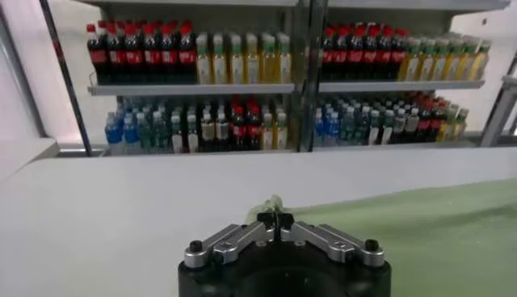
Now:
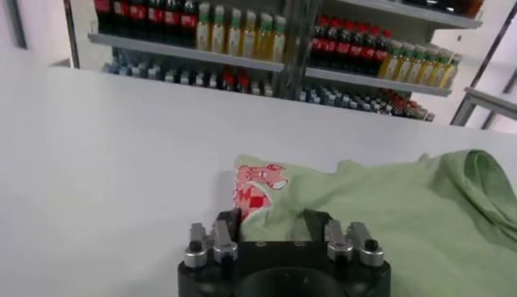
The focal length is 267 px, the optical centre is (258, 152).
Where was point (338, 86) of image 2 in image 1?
[356, 95]
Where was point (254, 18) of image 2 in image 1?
[255, 41]
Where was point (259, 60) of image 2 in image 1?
[267, 84]
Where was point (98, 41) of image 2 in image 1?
[100, 93]
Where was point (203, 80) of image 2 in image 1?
[211, 113]
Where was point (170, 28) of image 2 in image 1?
[170, 68]
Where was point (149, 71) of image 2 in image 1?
[154, 114]
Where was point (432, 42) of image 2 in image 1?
[452, 30]
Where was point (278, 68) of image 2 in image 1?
[288, 89]
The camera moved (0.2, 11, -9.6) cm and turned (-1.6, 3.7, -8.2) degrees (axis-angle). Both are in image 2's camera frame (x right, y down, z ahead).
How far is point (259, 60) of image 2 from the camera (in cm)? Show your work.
In image 1: (267, 84)
Lens distortion: small
Without the rotation = (267, 84) rotated by (1.6, -3.7, 8.2) degrees = (260, 77)
Disparity in y = 77 - 60 = 17 px
Pixels from centre = 77 - 152 = -75 px
Depth = (focal length · move down - pixels from centre · move ahead) / disparity = (267 · 11 - (-75) · (-9.6)) / 17 = (2937 - 720) / 17 = 2217 / 17 = 130.4 cm
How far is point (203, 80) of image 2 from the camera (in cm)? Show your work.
In image 1: (211, 113)
Lens distortion: small
Without the rotation = (211, 113) rotated by (1.6, -3.7, 8.2) degrees = (200, 97)
Disparity in y = 97 - 80 = 17 px
Pixels from centre = 97 - 152 = -55 px
Depth = (focal length · move down - pixels from centre · move ahead) / disparity = (267 · 11 - (-55) · (-9.6)) / 17 = (2937 - 528) / 17 = 2409 / 17 = 141.7 cm
